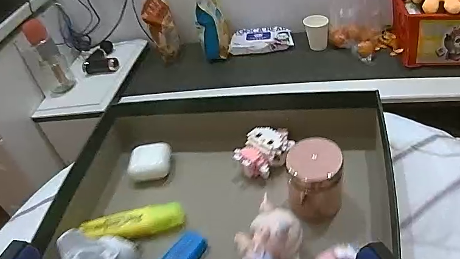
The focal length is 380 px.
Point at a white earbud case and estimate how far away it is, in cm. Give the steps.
Location: (149, 161)
Endpoints: (126, 168), (172, 159)
Size in the image = √((172 - 126)² + (168 - 159)²) = 47 px
Real size ≈ 4.7 cm
Distance = focal length · real size / size in the image = 380 · 4.7 / 47 = 38.0 cm
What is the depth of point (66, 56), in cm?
129.3
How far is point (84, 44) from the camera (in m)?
1.34
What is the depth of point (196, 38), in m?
1.25
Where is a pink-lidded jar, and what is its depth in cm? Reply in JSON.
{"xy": [315, 179], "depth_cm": 26.3}
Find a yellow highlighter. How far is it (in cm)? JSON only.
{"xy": [135, 220], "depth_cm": 32.5}
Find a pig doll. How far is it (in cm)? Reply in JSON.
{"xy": [266, 248], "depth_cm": 24.6}
